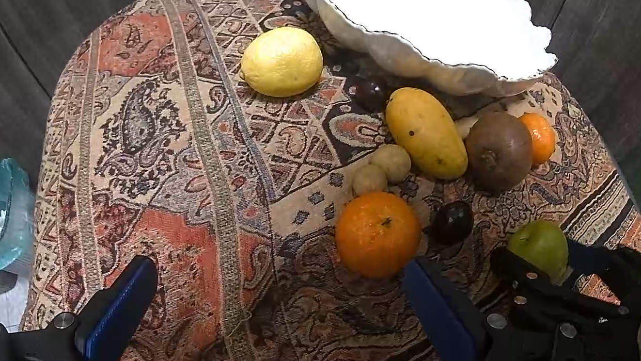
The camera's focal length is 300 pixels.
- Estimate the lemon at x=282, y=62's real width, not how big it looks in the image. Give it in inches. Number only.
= 2.4
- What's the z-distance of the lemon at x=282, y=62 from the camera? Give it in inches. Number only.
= 7.9
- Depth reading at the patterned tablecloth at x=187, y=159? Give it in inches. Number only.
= 8.2
